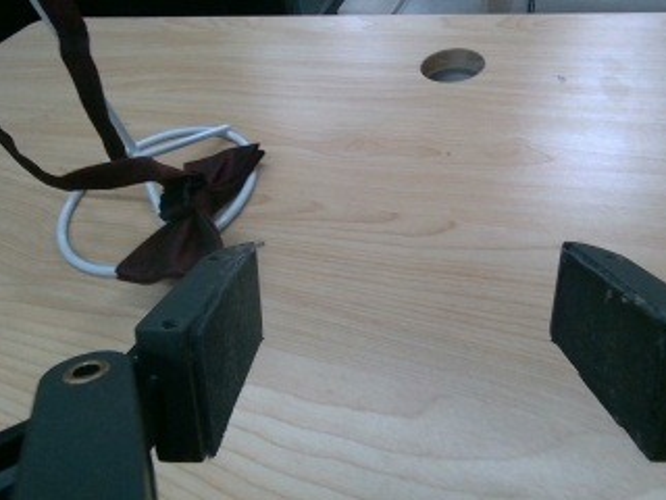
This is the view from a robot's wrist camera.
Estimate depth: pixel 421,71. 347 mm
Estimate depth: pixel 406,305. 217 mm
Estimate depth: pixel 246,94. 371 mm
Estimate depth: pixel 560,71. 302 mm
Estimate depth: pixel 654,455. 69 mm
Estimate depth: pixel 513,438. 170 mm
